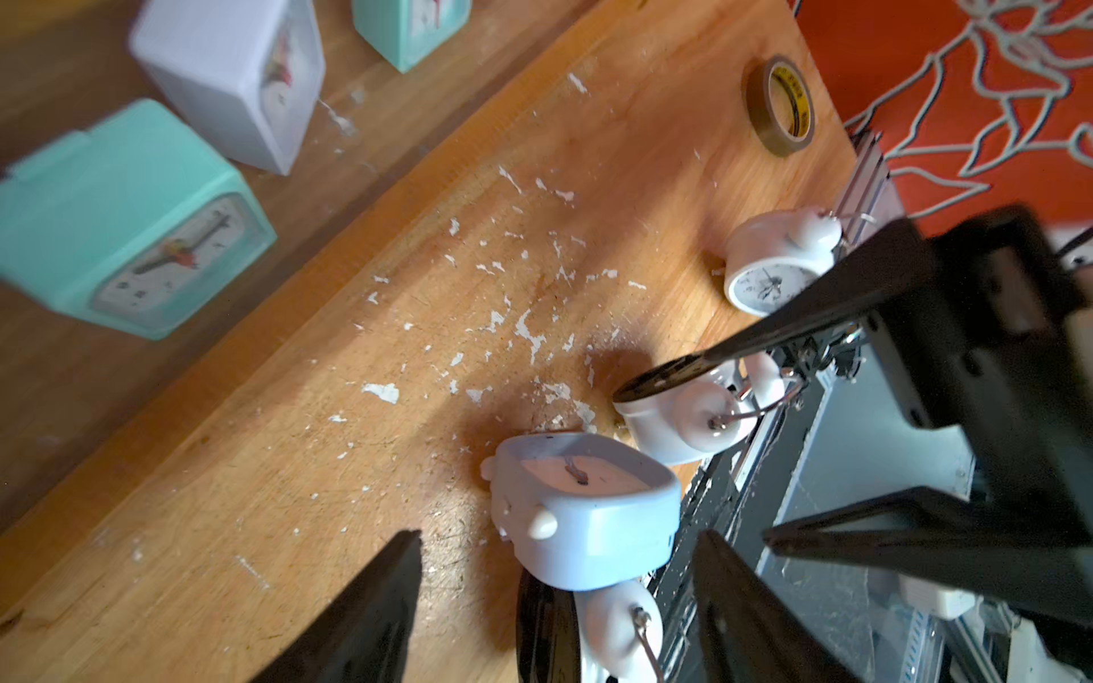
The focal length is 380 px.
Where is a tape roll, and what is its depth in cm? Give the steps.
Location: (780, 74)
Endpoints: (762, 66), (800, 149)
Apparent size = √((800 − 762)² + (149 − 66)²) = 91 px
True size ≈ 9.3 cm
Depth = focal length × true size / apparent size = 380 × 9.3 / 91 = 38.8 cm
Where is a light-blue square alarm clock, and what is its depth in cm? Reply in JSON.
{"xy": [134, 223], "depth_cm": 11.1}
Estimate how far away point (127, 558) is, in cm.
15.8
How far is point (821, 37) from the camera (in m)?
0.544
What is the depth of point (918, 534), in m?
0.156
